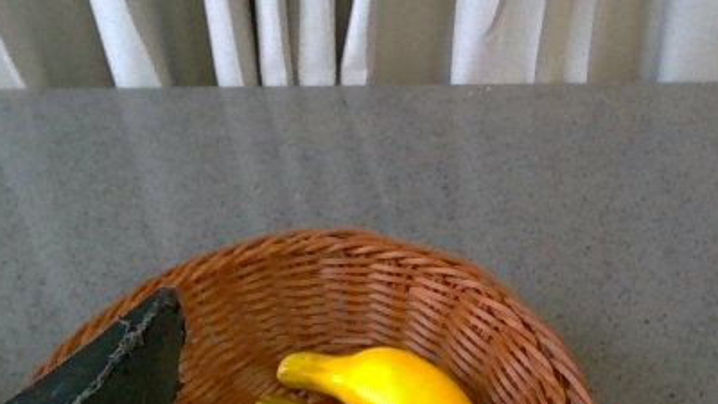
The camera is separated from the wicker basket at [537, 403] by 30 centimeters.
With the gripper as reference, the wicker basket at [537, 403] sits to the right.
